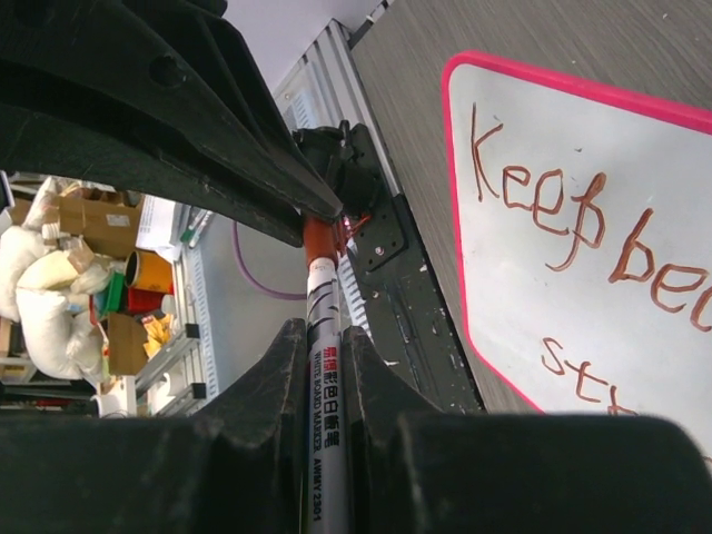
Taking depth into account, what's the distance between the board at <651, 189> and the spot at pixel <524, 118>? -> 0.07 m
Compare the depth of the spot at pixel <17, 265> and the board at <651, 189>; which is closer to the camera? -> the board at <651, 189>
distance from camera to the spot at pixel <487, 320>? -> 0.40 m
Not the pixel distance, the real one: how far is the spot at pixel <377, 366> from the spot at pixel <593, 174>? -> 0.18 m
